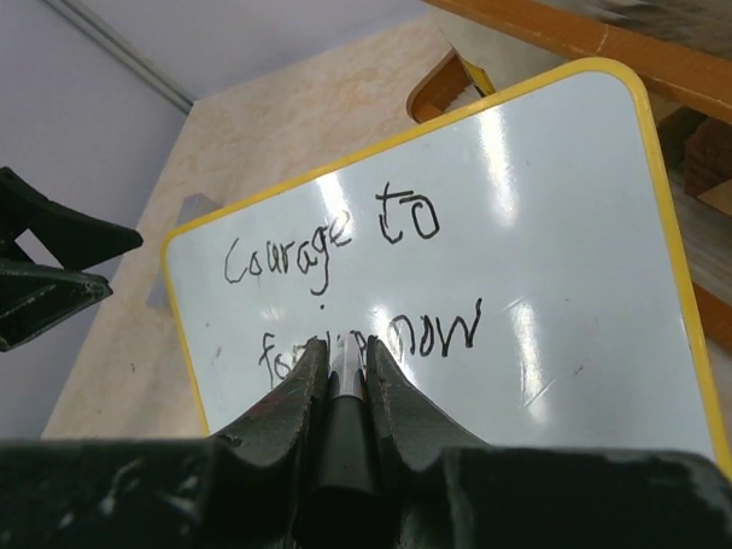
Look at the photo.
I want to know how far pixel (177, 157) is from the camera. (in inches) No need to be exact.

Approximately 34 in.

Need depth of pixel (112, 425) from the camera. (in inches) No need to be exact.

Approximately 25 in.

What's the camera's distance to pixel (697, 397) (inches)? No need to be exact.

Approximately 8 in.

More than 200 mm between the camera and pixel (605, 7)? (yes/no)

Yes.

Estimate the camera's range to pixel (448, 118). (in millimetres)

Approximately 246 mm.

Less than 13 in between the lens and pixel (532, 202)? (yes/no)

Yes.

